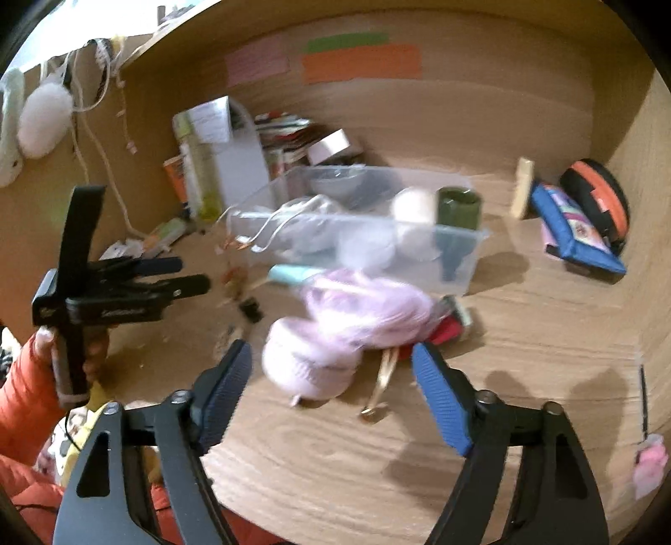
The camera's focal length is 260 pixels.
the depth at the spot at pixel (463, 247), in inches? 7.9
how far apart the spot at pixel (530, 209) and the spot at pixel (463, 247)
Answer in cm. 30.4
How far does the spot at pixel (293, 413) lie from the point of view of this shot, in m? 0.166
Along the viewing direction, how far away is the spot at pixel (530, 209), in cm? 35.1
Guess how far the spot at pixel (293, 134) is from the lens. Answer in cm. 34.4
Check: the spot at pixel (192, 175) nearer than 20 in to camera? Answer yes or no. Yes
